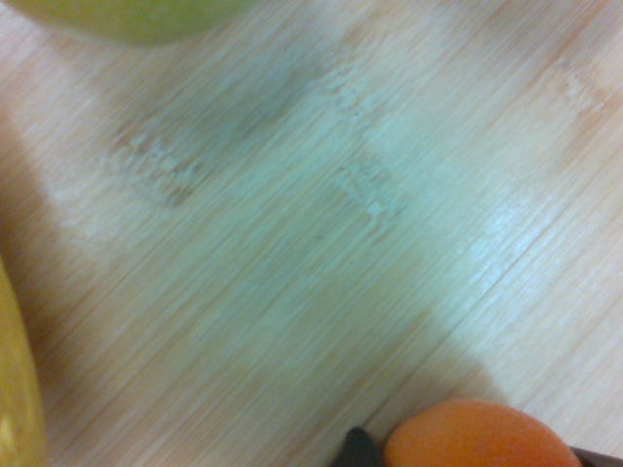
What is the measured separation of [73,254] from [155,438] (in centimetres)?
3.9

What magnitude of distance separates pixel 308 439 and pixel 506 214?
0.066 metres

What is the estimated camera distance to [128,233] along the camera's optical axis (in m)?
0.113

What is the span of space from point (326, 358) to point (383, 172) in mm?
41

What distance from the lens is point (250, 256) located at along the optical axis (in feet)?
0.392

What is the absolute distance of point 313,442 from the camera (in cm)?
12.6

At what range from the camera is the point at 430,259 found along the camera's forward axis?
13.0 centimetres

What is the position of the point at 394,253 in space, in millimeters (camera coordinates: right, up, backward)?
(18, -4, -128)

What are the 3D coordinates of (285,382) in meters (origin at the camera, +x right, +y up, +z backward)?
(-0.005, -0.031, -0.123)

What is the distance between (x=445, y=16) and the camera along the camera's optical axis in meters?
0.128

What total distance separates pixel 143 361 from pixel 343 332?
0.041m

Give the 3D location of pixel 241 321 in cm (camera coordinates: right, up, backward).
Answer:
(-1.4, -1.8, -12.0)

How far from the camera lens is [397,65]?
0.125 meters

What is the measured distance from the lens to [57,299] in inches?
4.35

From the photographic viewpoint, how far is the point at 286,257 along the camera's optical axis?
12.1 centimetres

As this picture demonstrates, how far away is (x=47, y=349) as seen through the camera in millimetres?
111

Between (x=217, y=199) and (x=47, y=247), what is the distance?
3.2 cm

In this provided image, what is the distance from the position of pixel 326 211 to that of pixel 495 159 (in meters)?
0.041
